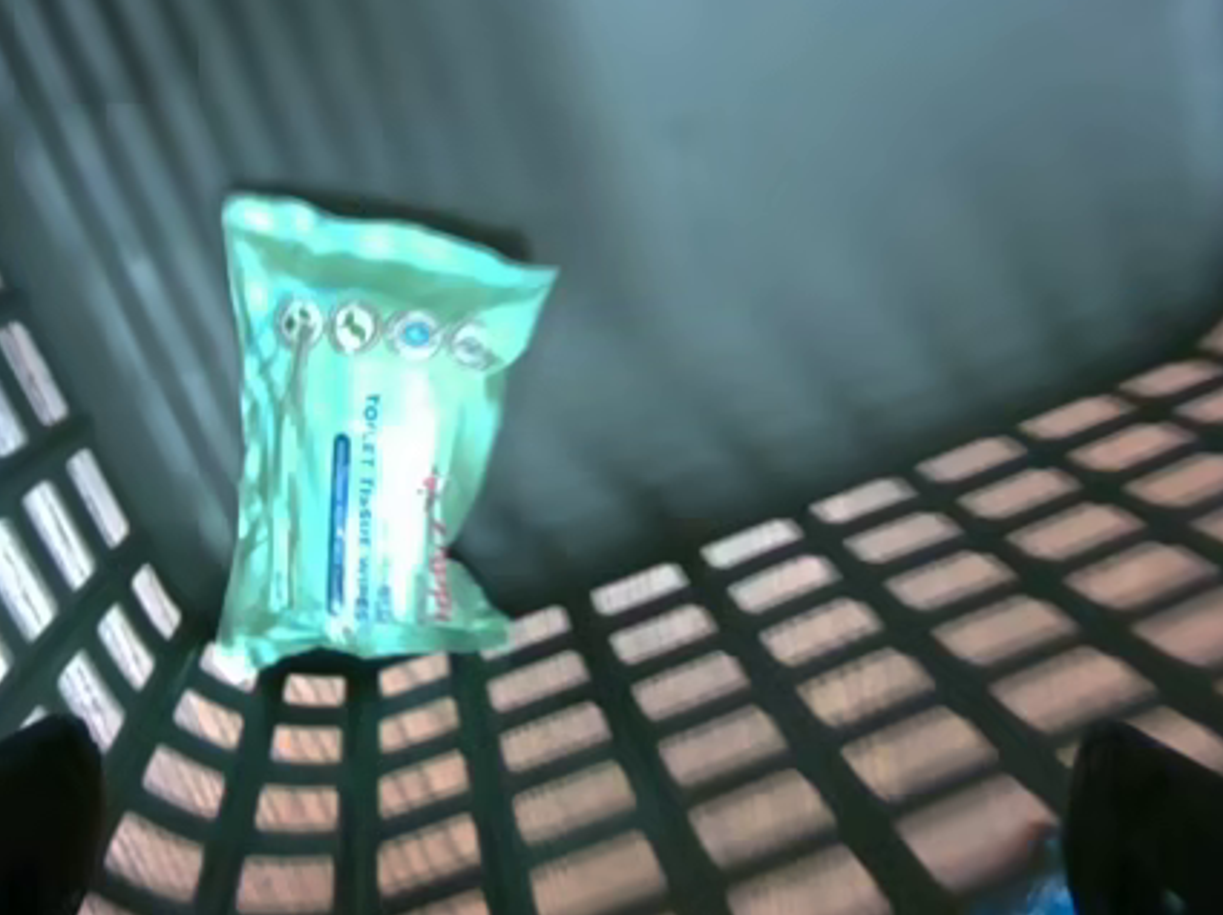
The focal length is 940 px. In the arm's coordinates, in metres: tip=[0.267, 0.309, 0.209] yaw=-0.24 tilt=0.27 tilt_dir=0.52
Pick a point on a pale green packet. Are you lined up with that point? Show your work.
Pale green packet: at (384, 312)
Going straight down, the gripper lands at: (451, 411)
Error right in the image ≈ -0.015 m
Error up in the image ≈ 0.025 m
Image right, in the arm's axes = (cos(yaw), sin(yaw)) = (cos(-0.24), sin(-0.24)) = (0.971, -0.238)
Image up, in the arm's axes = (-sin(yaw), cos(yaw)) = (0.238, 0.971)
Move = error right * image right + error up * image up = -0.015 * (0.971, -0.238) + 0.025 * (0.238, 0.971) = (-0.009, 0.028) m
Goal = tip + move = (0.267, 0.309) + (-0.009, 0.028) = (0.258, 0.337) m
Length of the move = sqrt((-0.009)^2 + 0.028^2) = 0.029 m
Lined up (within 0.02 m)? 0.029 >= 0.02, so no
